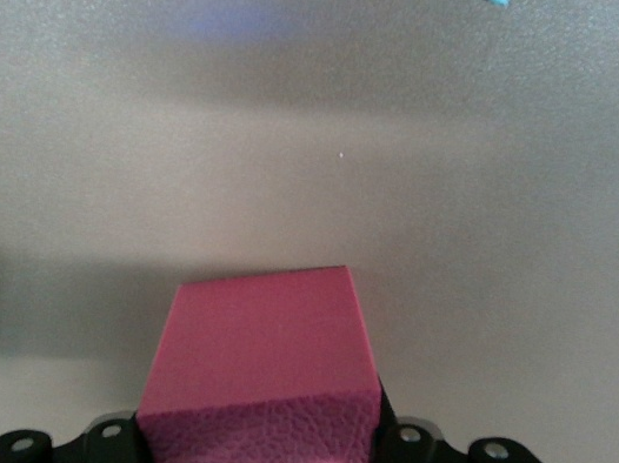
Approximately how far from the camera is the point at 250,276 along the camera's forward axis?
0.16 meters

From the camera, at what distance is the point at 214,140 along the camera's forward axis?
139 mm

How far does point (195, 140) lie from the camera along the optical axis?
138 millimetres

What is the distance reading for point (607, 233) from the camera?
0.17m

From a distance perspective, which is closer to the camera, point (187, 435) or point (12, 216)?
point (187, 435)

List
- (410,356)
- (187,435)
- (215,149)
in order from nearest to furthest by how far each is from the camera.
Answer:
(187,435), (215,149), (410,356)

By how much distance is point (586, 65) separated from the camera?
13.8cm

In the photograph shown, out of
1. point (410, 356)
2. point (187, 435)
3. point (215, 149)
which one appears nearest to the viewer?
point (187, 435)

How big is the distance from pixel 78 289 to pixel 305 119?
99mm

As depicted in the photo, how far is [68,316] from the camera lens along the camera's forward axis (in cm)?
16.3

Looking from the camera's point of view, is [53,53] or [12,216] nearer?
[53,53]

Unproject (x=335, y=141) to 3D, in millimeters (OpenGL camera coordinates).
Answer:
(8, 28, -142)

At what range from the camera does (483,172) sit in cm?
15.1

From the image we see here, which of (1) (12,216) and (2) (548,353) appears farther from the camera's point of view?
(2) (548,353)

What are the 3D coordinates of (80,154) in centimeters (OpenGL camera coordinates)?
(-7.0, 2.4, -13.7)

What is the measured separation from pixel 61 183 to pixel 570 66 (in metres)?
0.16

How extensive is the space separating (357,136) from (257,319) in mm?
64

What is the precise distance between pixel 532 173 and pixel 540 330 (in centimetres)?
7.1

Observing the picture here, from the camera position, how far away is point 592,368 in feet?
0.65

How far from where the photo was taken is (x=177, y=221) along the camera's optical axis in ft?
0.49

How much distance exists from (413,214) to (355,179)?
0.97 inches

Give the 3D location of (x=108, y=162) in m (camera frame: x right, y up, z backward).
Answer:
(-0.062, 0.021, -0.139)

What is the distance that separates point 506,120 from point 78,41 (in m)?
0.13
